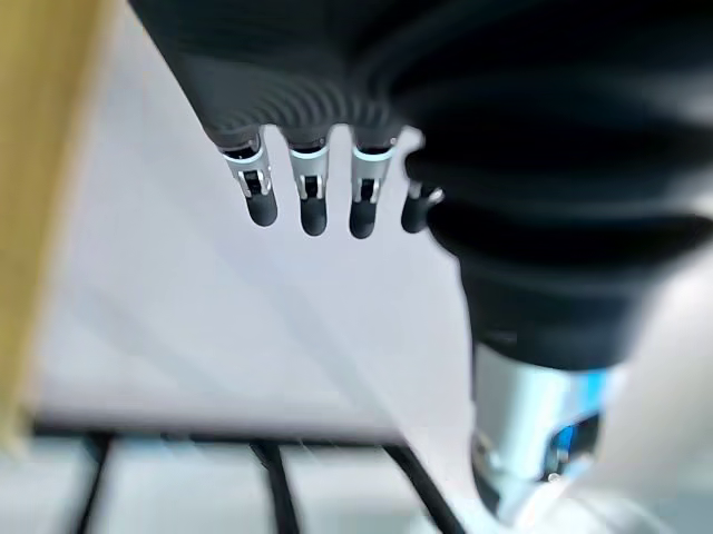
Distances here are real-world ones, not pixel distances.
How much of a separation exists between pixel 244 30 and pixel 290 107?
0.071 ft

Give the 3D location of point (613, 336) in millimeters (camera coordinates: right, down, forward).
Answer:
(49, 10, 69)

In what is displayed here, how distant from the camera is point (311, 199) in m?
0.216

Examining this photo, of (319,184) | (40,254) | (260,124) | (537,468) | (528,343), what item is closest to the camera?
(528,343)

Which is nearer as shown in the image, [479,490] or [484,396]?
[484,396]

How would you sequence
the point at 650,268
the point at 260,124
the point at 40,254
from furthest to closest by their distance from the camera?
the point at 40,254 → the point at 260,124 → the point at 650,268

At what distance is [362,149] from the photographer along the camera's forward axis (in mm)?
176

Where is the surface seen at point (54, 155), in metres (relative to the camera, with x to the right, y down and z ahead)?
(-0.206, -0.088, 0.227)

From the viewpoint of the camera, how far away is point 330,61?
0.062 meters

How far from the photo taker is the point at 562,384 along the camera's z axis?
79mm

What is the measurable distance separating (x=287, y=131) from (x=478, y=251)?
64 millimetres

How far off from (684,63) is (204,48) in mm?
81

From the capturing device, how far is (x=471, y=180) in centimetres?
6.1

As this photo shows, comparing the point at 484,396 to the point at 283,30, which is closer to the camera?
the point at 283,30

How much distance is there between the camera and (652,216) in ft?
0.165

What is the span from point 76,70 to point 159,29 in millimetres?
219

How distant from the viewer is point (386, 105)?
6.5 cm

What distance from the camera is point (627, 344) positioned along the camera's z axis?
83 mm

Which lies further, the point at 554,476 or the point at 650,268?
the point at 554,476

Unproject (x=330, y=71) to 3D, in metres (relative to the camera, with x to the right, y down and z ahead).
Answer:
(-0.007, -0.041, 0.065)

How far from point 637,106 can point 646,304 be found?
4.0 centimetres

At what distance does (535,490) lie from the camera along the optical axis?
133 millimetres

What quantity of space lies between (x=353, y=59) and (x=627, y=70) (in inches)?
1.52
